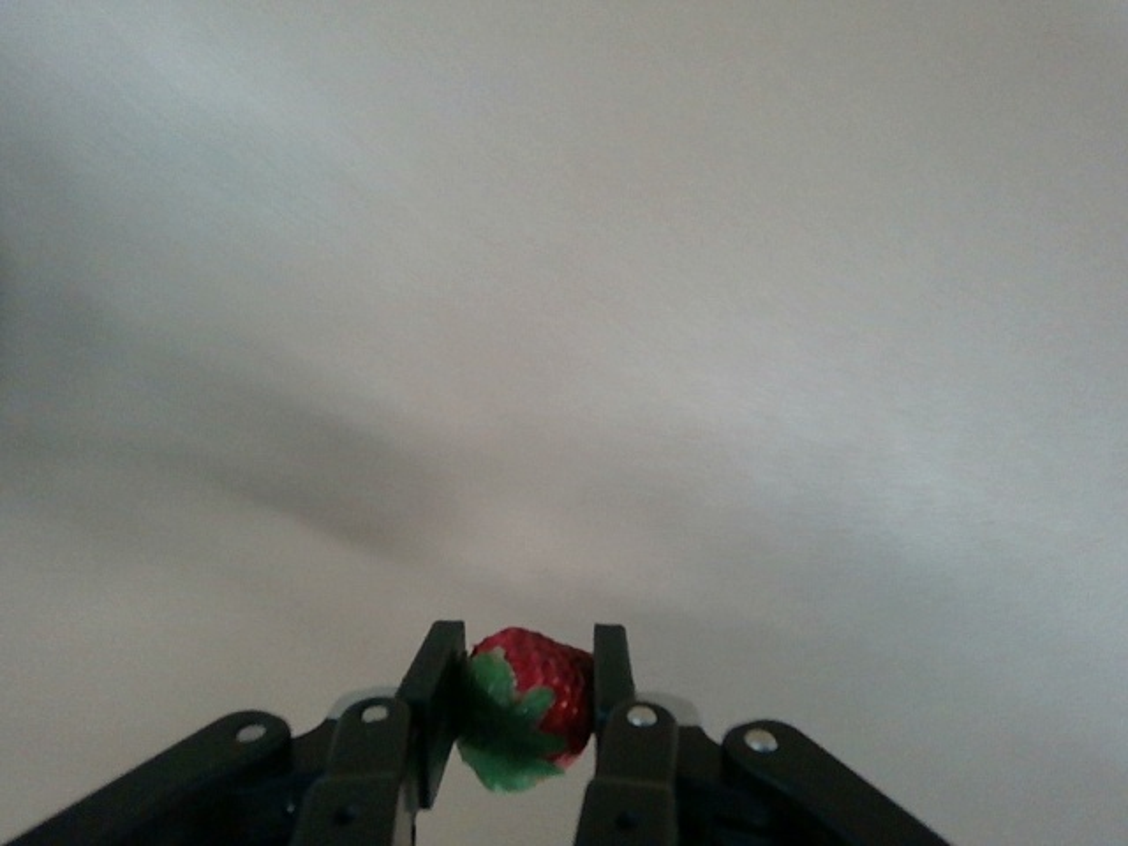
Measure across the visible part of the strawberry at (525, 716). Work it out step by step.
True size ≈ 3.3 cm
Endpoints: (525, 630), (525, 788)
Size in pixels = 788 - 630 = 158 px
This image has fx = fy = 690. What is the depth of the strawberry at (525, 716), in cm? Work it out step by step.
Depth = focal length × true size / size in pixels = 690 × 3.3 / 158 = 14.4 cm
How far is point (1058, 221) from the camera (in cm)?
24.5
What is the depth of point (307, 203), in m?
0.224
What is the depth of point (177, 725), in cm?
25.0
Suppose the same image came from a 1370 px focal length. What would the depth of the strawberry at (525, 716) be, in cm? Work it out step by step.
Depth = focal length × true size / size in pixels = 1370 × 3.3 / 158 = 28.6 cm
